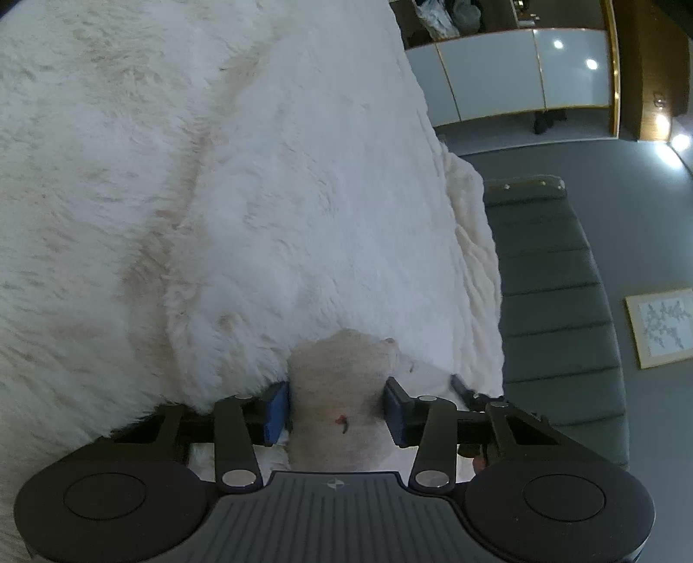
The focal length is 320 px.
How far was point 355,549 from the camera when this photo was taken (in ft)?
0.146

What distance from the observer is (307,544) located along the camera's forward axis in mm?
45

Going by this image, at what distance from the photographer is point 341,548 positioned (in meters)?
0.044

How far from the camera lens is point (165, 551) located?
38 millimetres

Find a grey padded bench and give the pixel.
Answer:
(559, 299)

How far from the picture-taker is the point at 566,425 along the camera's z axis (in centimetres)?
95.1
